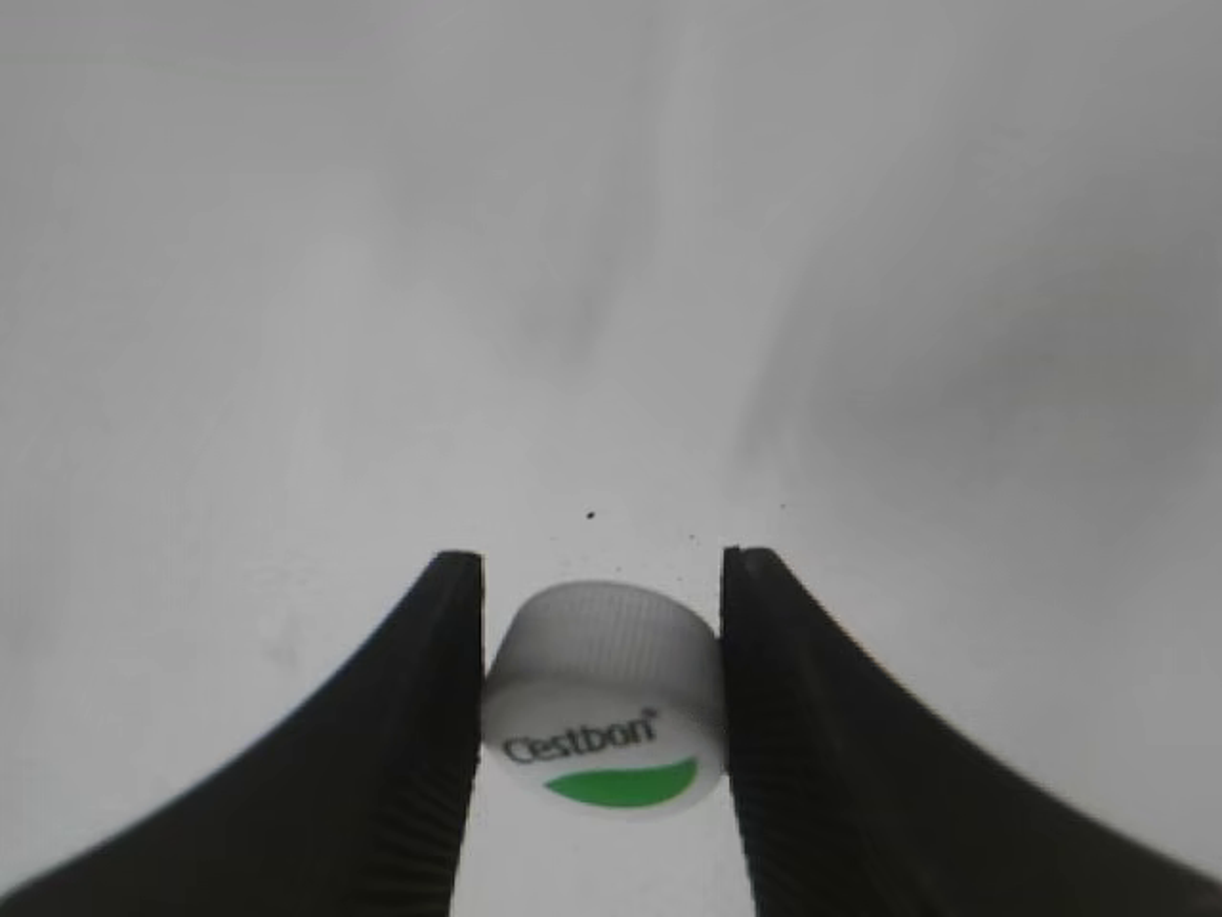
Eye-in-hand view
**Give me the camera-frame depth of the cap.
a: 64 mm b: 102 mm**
b

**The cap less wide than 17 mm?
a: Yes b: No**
b

